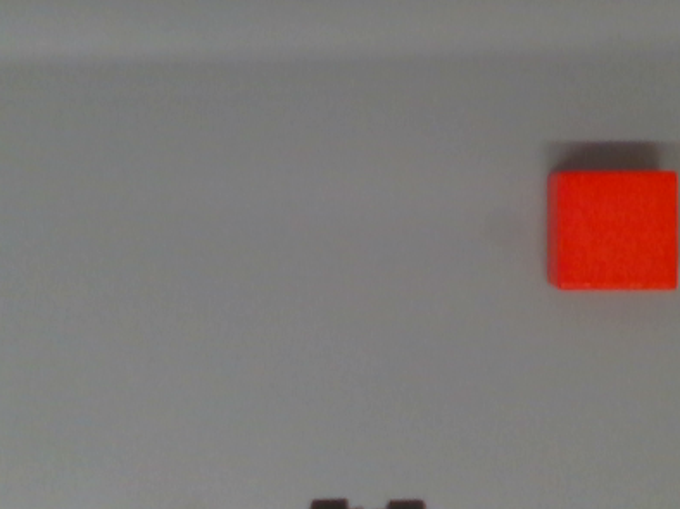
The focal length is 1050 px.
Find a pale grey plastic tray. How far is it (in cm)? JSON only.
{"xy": [201, 97], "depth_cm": 41.0}
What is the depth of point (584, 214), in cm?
39.4
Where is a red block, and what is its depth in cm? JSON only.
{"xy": [611, 218], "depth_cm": 39.4}
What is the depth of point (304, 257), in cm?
41.1
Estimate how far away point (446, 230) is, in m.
0.413
